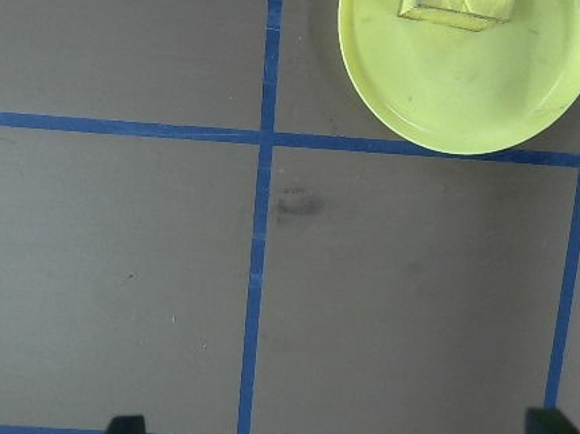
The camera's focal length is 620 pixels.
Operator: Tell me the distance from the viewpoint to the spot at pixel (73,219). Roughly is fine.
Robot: 18 inches
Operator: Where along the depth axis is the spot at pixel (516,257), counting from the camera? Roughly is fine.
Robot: 18 inches
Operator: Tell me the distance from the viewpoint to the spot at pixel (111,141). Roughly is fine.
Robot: 17 inches
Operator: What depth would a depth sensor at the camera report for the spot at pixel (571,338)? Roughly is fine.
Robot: 19 inches
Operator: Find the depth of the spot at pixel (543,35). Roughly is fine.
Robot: 17 inches
